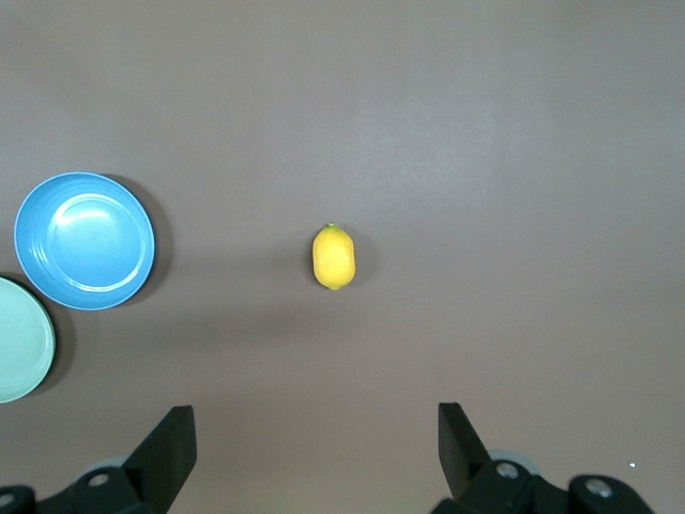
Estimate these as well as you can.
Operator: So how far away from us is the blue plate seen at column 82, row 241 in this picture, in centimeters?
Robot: About 59.7 centimeters.
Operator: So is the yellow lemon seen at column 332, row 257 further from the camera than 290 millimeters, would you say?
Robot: Yep.
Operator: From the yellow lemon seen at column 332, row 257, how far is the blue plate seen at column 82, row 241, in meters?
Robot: About 0.367 meters.
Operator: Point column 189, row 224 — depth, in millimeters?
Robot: About 604 millimeters.
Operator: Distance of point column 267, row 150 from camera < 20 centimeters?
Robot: Nope.
